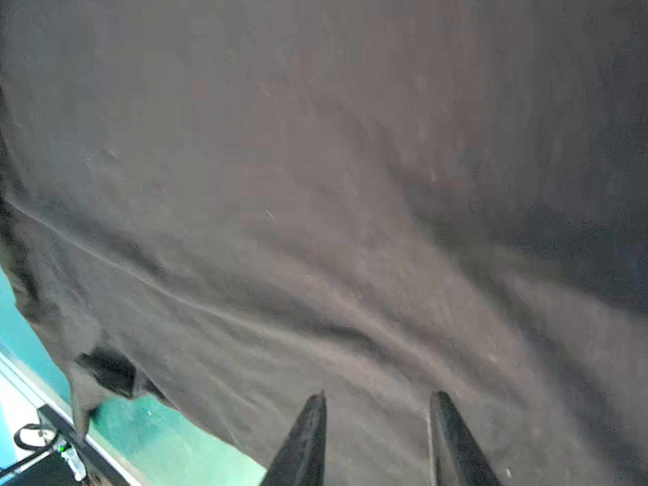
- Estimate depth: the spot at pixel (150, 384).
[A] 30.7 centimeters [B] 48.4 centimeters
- A
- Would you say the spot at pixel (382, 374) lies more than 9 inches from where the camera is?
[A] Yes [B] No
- B
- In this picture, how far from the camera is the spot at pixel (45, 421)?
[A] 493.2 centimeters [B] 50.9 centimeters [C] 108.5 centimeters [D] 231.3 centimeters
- B
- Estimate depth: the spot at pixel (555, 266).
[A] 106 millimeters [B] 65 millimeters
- A
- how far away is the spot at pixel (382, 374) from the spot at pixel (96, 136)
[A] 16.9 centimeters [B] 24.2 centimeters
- B
